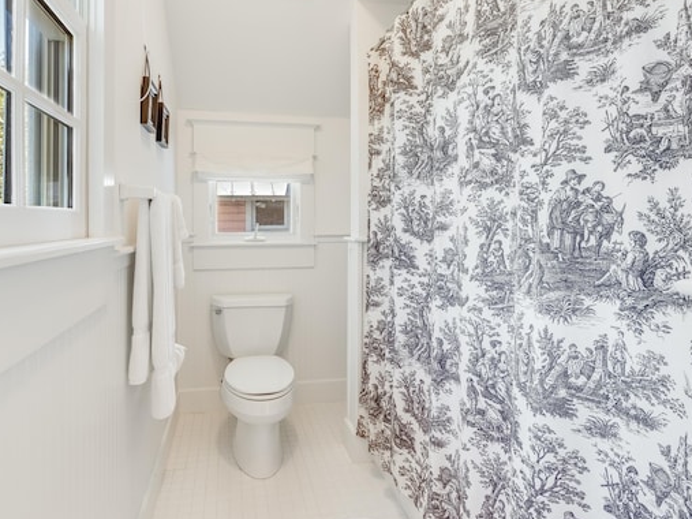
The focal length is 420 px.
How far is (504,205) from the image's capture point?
107 cm

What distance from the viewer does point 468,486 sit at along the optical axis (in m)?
1.22

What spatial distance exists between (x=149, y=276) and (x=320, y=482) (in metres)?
1.24

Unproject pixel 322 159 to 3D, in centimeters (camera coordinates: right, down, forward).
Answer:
(-15, -64, 268)

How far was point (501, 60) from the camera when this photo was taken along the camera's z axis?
1.07 metres

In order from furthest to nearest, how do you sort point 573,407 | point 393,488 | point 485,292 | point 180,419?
point 180,419, point 393,488, point 485,292, point 573,407

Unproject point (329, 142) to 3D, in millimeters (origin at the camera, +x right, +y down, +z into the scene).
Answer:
(-111, -741, 2680)

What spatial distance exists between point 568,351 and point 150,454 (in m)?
1.55

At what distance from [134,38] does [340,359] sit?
2116mm

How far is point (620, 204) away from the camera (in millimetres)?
785

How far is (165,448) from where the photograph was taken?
77.7 inches

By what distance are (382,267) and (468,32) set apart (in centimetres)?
94

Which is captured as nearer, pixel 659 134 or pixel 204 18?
pixel 659 134

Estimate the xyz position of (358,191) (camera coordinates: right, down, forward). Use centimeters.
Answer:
(5, -32, 204)

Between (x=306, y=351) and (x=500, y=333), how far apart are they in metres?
1.79

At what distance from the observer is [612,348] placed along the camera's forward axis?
2.65 feet

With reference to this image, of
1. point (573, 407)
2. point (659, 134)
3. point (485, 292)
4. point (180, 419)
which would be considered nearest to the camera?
point (659, 134)

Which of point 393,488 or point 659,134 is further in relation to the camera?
point 393,488

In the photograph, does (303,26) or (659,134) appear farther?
(303,26)

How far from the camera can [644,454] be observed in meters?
0.75

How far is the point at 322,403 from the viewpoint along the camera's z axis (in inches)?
109

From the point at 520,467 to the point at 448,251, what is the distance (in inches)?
23.8

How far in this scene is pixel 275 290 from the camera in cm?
263
